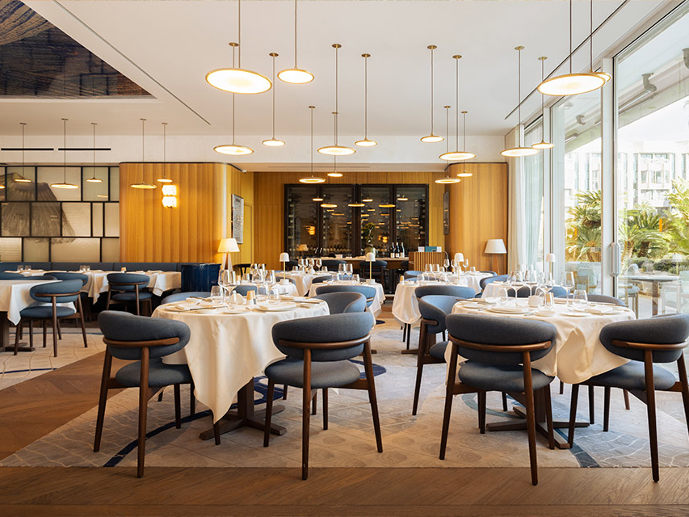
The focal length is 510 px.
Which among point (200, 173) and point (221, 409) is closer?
point (221, 409)

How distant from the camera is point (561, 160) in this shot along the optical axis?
777 centimetres

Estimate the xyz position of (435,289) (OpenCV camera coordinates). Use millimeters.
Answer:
(991, 337, 5475)

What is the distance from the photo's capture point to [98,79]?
7853 mm

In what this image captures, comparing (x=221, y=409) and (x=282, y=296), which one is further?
(x=282, y=296)

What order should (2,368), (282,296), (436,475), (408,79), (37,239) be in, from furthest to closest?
(37,239) > (408,79) > (2,368) > (282,296) > (436,475)

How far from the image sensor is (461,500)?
2.58 meters

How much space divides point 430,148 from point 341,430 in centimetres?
869

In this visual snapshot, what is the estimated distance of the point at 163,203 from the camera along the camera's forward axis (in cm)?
1119

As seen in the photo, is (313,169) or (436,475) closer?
(436,475)

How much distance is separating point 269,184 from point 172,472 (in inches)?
512

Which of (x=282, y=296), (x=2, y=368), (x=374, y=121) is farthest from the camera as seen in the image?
(x=374, y=121)

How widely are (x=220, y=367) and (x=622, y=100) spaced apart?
18.2 feet

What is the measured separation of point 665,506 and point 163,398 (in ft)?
11.9

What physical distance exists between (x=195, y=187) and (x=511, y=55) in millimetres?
7350

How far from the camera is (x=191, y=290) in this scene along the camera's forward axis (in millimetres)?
9280

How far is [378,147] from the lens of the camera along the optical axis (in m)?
11.3

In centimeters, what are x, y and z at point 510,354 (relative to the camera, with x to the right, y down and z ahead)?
(93, 53, 280)

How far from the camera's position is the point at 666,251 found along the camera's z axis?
508 centimetres

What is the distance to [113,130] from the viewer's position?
10945 millimetres

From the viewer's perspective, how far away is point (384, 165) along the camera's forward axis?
11.7 meters

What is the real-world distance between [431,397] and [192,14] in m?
4.64

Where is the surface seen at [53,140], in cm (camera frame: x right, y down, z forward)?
(-644, -262, 1134)
